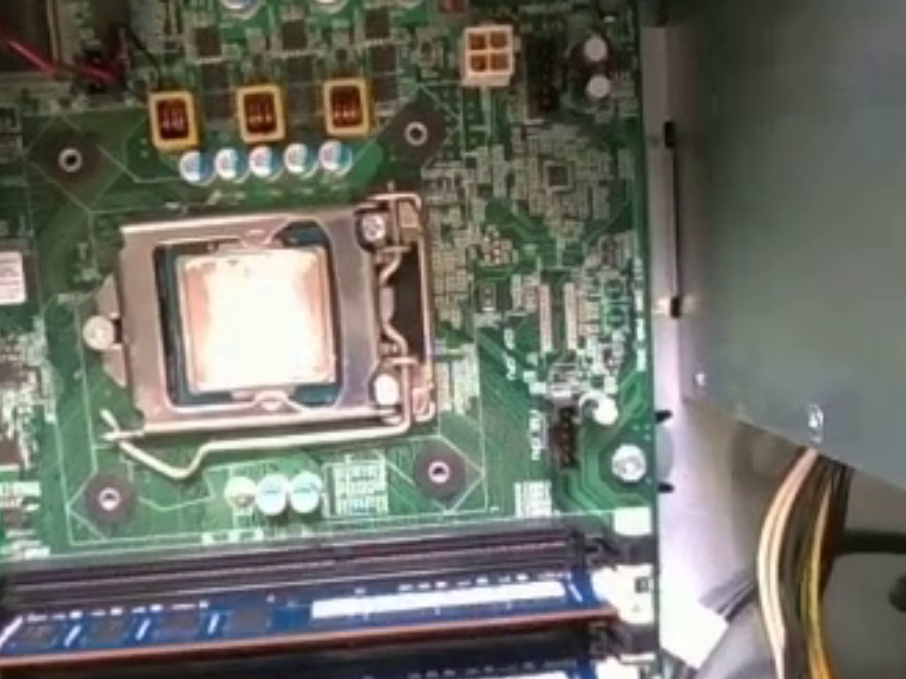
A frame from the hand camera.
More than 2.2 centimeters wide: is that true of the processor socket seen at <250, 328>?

Yes.

